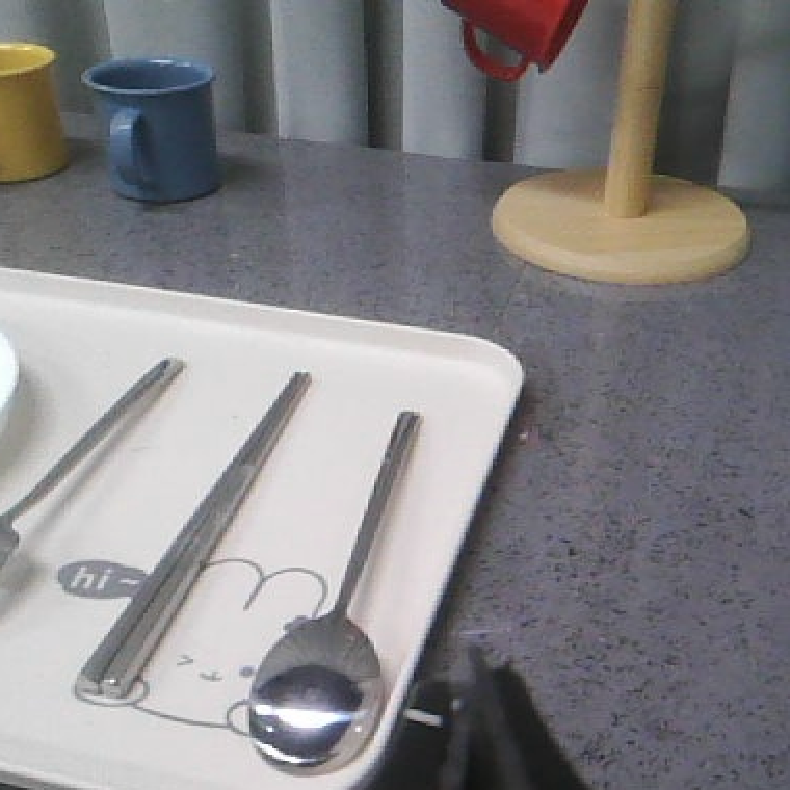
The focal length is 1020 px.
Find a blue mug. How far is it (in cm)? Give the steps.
Position in the image: (156, 102)
Opposite edges: (108, 132), (212, 126)
Span in pixels = √((212 - 108)² + (132 - 126)²) = 104 px
Real span ≈ 6.1 cm
Distance = focal length · real span / span in pixels = 1020 · 6.1 / 104 = 59.8 cm
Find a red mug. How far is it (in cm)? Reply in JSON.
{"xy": [545, 36], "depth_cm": 51.8}
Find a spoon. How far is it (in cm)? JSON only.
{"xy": [319, 691], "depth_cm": 29.5}
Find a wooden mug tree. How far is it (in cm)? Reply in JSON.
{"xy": [622, 223], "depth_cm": 58.1}
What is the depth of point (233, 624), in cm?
32.8
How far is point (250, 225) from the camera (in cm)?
59.0
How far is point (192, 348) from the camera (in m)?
0.468
